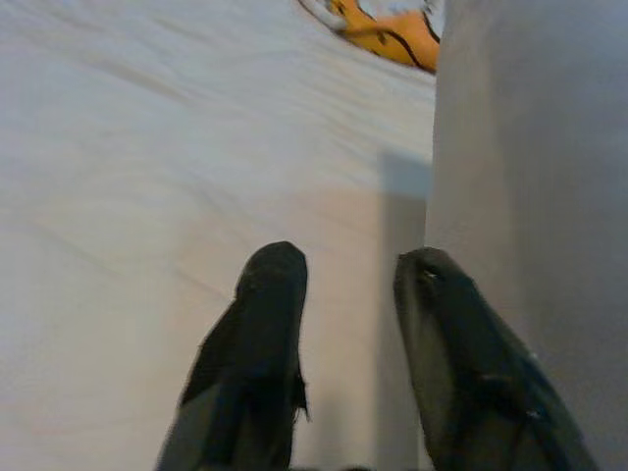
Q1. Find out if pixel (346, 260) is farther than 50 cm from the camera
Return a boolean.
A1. false

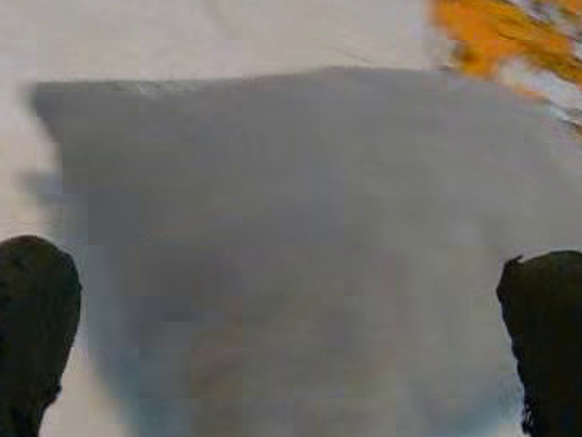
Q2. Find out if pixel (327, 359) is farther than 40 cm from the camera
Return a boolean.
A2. false

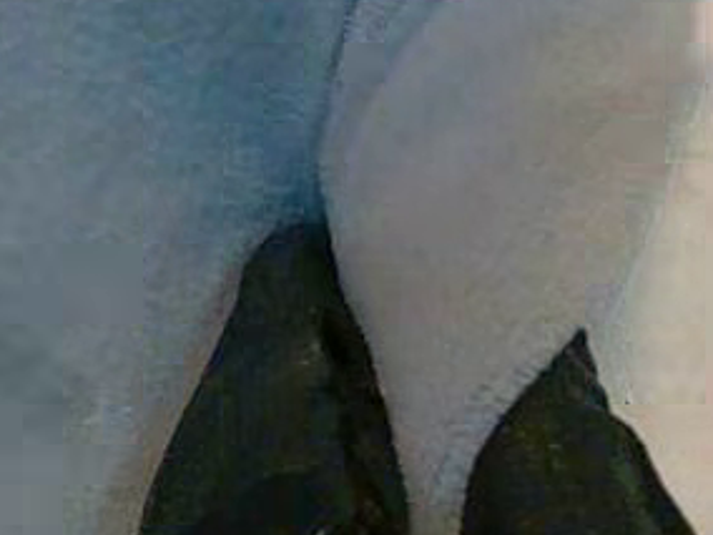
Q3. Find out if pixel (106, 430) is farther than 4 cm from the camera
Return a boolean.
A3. true

